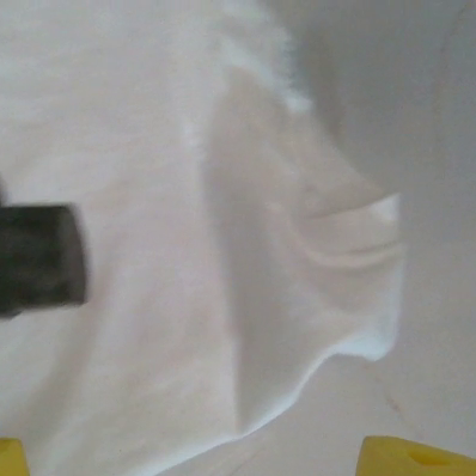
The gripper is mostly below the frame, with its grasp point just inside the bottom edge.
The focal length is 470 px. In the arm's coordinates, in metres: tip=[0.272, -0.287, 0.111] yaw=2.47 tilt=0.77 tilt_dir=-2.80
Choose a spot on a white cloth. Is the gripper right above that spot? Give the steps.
White cloth: pixel (246, 254)
Going straight down, the gripper lands at: (83, 424)
Offset right in the picture ≈ 0.071 m
Offset up in the picture ≈ 0.071 m
Picture right, in the arm's axes = (cos(yaw), sin(yaw)) = (cos(2.47), sin(2.47)) = (-0.783, 0.622)
Picture up, in the arm's axes = (-sin(yaw), cos(yaw)) = (-0.622, -0.783)
Move = offset right × picture right + offset up × picture up = 0.071 × (-0.783, 0.622) + 0.071 × (-0.622, -0.783) = (-0.100, -0.011) m
New position = tip + move = (0.272, -0.287) + (-0.100, -0.011) = (0.172, -0.298) m
Distance to move = √((-0.100)² + (-0.011)²) = 0.101 m
Lined up (within 0.02 m)? 0.101 ≥ 0.02, so no
